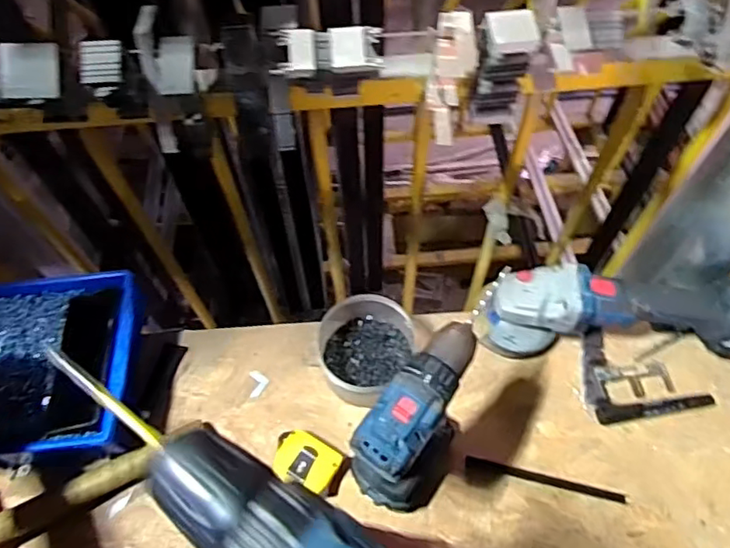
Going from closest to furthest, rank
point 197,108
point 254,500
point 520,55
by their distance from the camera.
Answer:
point 254,500, point 520,55, point 197,108

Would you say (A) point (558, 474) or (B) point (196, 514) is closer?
(B) point (196, 514)

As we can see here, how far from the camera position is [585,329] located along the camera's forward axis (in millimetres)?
750

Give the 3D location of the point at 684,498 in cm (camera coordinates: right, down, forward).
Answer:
(35.4, 24.5, 66.9)

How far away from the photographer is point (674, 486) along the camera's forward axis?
674 mm

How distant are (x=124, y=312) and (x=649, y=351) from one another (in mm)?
647

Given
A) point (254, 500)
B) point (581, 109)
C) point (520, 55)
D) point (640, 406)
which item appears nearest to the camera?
point (254, 500)

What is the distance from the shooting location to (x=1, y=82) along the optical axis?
525 mm

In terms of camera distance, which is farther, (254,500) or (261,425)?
(261,425)

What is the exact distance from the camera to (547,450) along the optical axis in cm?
69.6

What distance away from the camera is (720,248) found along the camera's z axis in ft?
2.291

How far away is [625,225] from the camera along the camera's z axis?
1106mm

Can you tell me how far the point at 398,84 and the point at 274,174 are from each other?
0.424m

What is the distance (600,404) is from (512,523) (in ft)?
0.565

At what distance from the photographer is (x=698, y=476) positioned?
0.679 metres

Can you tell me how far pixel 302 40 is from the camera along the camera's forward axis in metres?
0.547

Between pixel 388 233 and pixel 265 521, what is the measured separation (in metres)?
1.487

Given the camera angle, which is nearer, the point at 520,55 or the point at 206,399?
the point at 520,55

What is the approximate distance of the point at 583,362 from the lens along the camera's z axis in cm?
73.7

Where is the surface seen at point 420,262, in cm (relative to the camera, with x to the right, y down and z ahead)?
(15.2, -3.7, 160.1)

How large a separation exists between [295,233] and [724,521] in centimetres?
81.9

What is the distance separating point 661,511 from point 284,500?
1.909 ft

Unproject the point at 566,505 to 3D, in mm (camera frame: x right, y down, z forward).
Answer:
(223, 252, 669)
